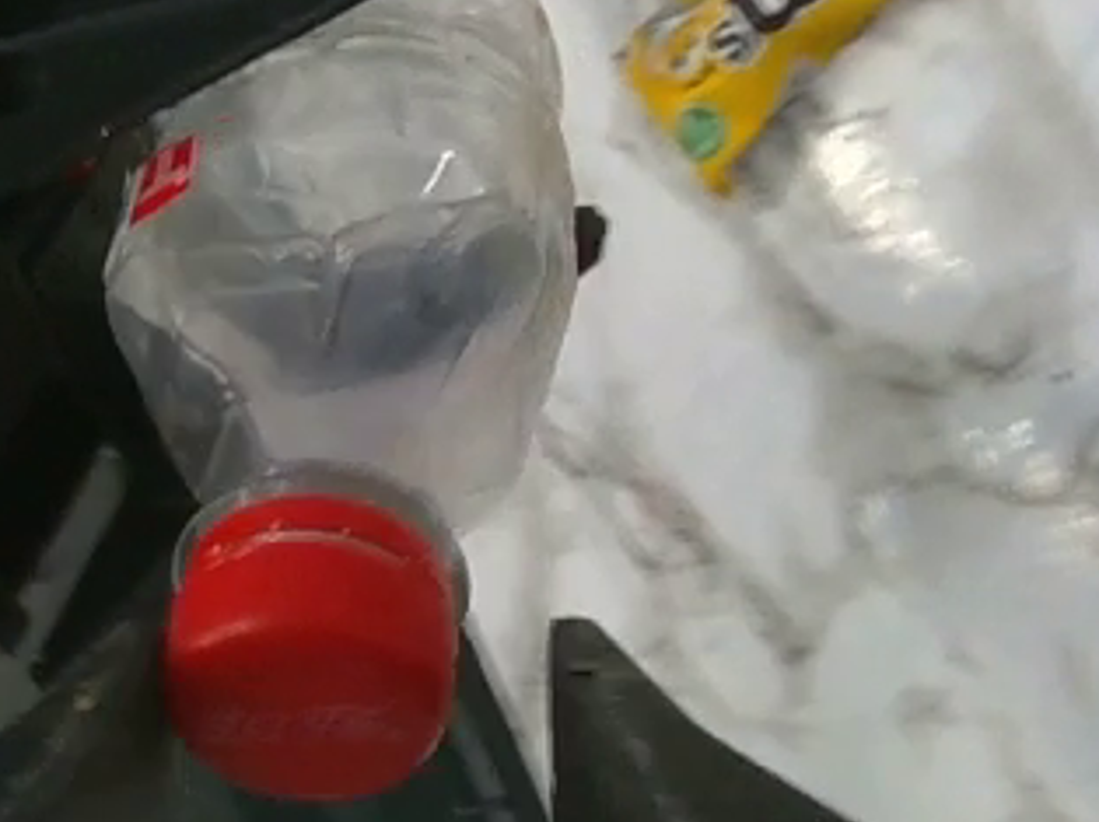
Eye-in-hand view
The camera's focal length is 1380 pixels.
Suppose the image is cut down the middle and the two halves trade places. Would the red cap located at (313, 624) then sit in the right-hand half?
Yes
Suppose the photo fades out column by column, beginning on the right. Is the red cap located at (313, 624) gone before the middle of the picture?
No
